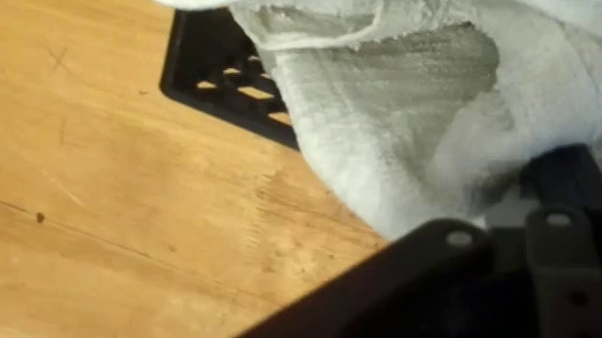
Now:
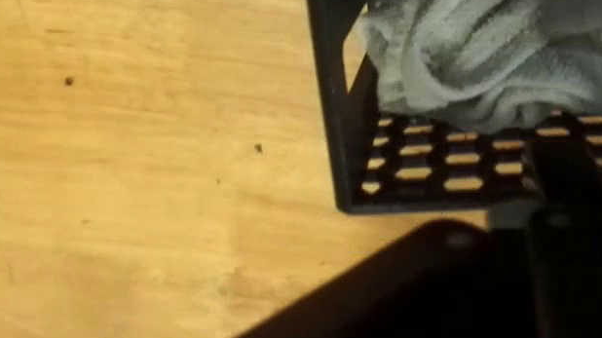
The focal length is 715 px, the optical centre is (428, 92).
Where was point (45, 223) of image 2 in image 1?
[104, 87]
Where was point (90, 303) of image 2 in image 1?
[130, 178]
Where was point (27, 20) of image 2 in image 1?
out of view
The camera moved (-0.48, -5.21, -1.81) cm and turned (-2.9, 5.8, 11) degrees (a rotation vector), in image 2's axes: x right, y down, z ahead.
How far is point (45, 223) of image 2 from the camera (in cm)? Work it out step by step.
In image 1: (104, 87)
Lens distortion: small
With the camera's turn undone = (104, 87) rotated by (2.9, -5.8, -11) degrees = (15, 122)
Shift in y = 122 − 223 = -101 px
Pixels from centre = 122 − 92 = 30 px
Depth = (focal length × move down − pixels from centre × move ahead) / shift = (715 × (-5.21) − 30 × (-1.81)) / (-101) = (-3725.15 − (-54.3)) / (-101) = -3670.85 / (-101) = 36.3 cm
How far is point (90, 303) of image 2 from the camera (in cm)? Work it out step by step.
In image 1: (130, 178)
Lens distortion: small
With the camera's turn undone = (130, 178) rotated by (2.9, -5.8, -11) degrees = (64, 209)
Shift in y = 209 − 303 = -94 px
Pixels from centre = 209 − 92 = 117 px
Depth = (focal length × move down − pixels from centre × move ahead) / shift = (715 × (-5.21) − 117 × (-1.81)) / (-94) = (-3725.15 − (-211.77)) / (-94) = -3513.38 / (-94) = 37.4 cm
